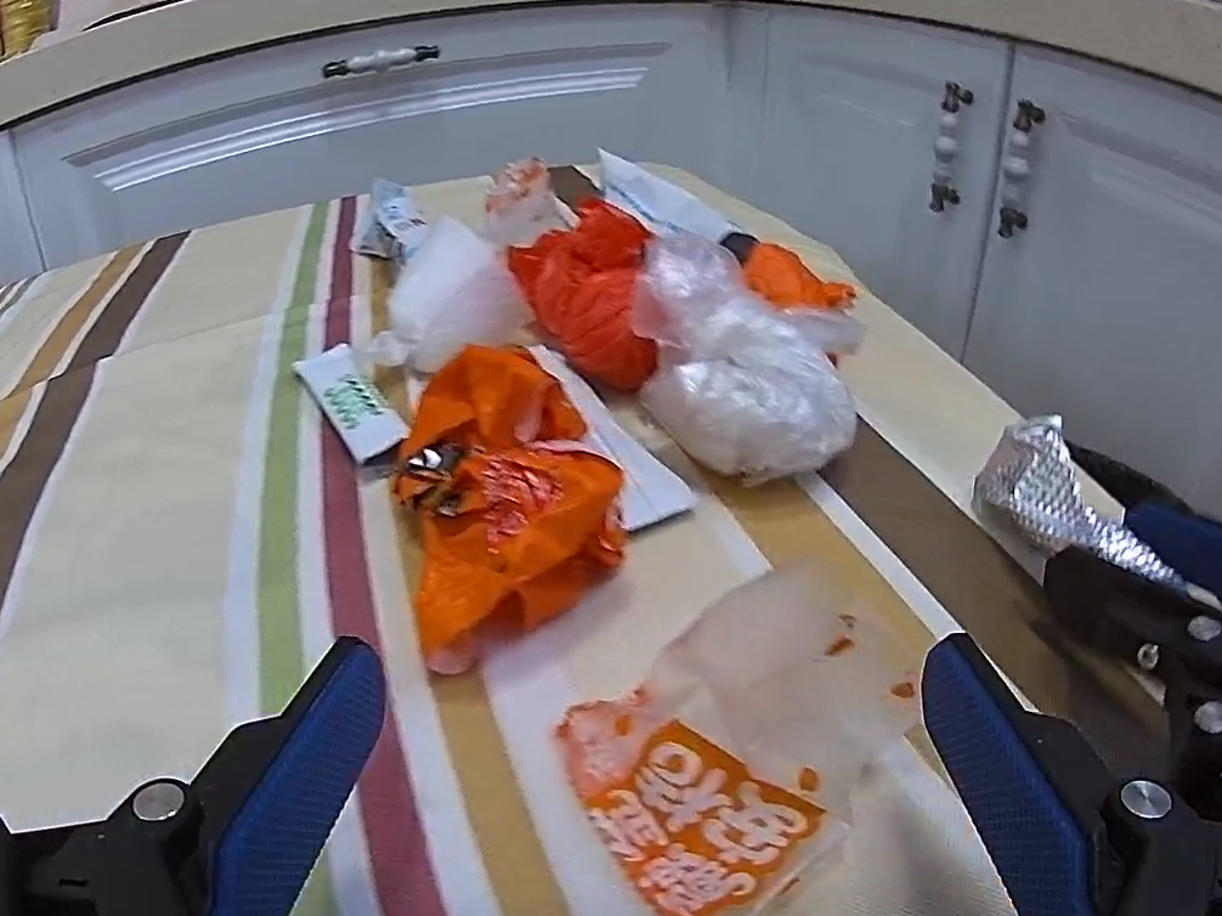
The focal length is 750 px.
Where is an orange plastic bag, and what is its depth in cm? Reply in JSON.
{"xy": [515, 514], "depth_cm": 15.3}
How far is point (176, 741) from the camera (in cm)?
13.3
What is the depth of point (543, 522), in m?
0.148
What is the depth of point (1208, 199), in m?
0.394
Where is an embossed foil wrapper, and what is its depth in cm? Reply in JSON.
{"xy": [1028, 481], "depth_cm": 17.8}
